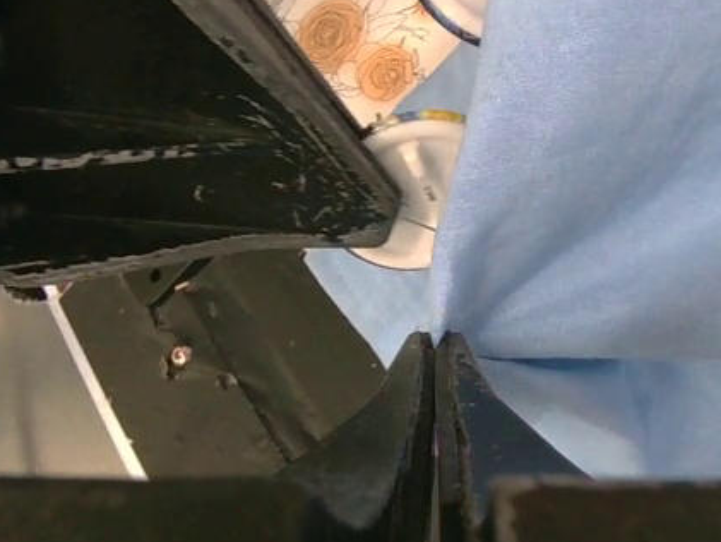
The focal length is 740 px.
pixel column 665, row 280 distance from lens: 17cm.
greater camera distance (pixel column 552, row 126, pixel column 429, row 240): Pixel column 429, row 240.
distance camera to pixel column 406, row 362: 13cm.
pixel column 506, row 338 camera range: 16cm.
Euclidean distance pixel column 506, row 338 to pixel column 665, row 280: 5cm.
